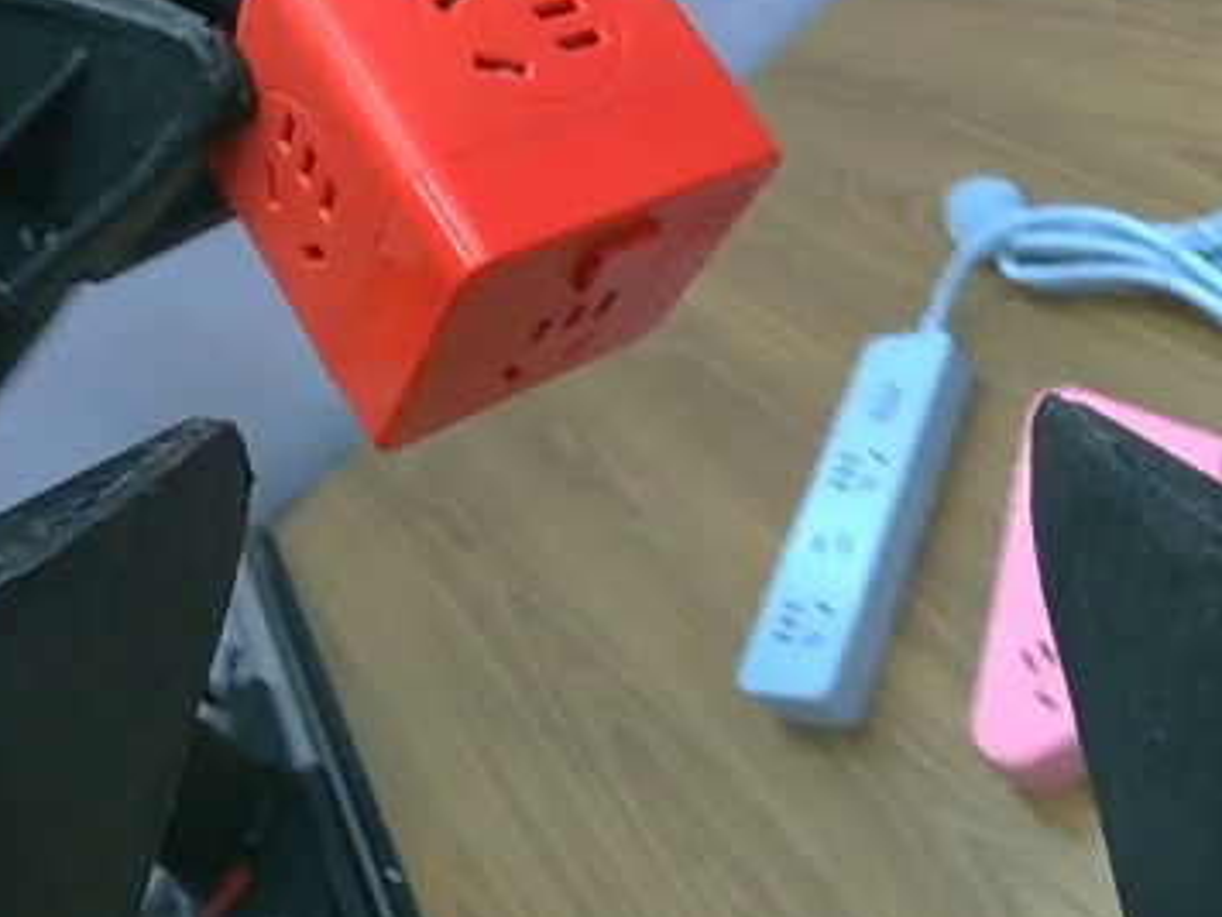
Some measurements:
1. If the red cube socket and the white power strip seen at (818, 654) got mixed up and traded places, where would the red cube socket sit relative to the white power strip seen at (818, 654) afterward, left or right?
Right.
2. If the pink power strip seen at (1024, 712) shifted slightly right in the frame, would the horizontal distance between the pink power strip seen at (1024, 712) and the white power strip seen at (818, 654) shrink?
No.
3. Held up as a printed transparency and seen from its printed side, which side of the red cube socket would the pink power strip seen at (1024, 712) be on, right or left?
Right.
4. If a printer prints this photo starting from its top edge, which of the red cube socket or the white power strip seen at (818, 654) gets printed first?
The red cube socket.
